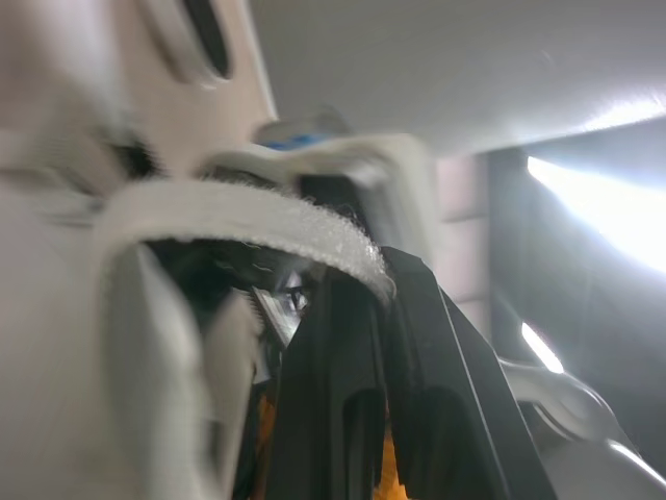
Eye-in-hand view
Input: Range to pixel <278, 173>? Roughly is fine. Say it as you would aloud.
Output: Thirteen centimetres
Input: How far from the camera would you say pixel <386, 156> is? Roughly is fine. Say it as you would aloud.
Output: Eleven centimetres
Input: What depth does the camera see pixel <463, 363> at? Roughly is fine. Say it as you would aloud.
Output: Six centimetres
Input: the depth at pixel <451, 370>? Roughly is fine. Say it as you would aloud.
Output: Six centimetres
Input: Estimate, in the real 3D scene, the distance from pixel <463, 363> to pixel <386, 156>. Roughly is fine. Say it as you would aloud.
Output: Seven centimetres
